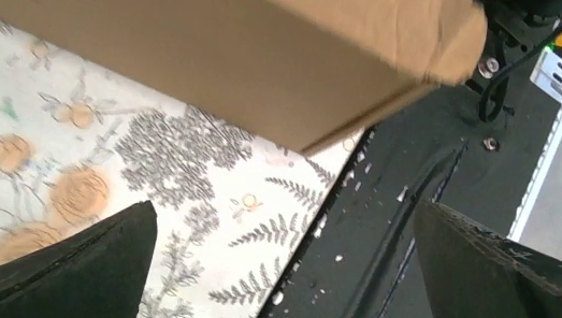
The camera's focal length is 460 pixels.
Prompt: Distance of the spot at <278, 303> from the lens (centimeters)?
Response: 26.2

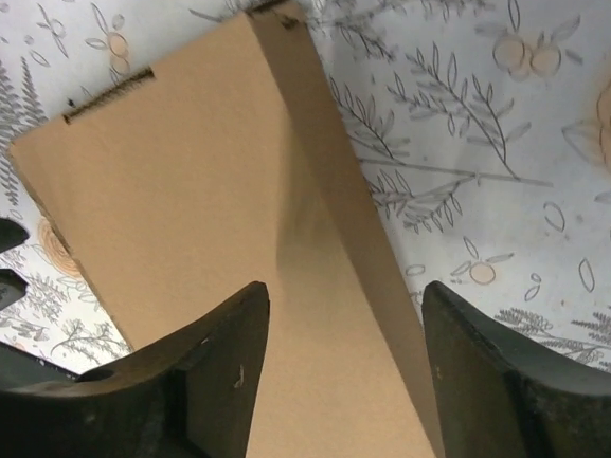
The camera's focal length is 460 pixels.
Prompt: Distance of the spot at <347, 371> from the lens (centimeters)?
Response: 17.3

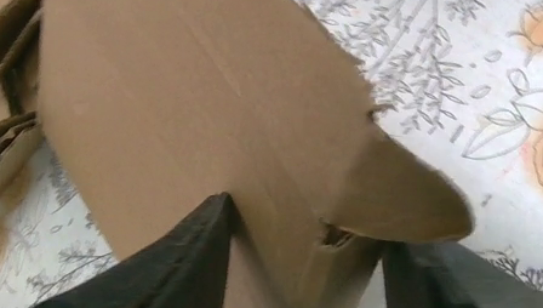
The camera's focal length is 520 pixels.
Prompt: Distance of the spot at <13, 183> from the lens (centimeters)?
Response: 33.1

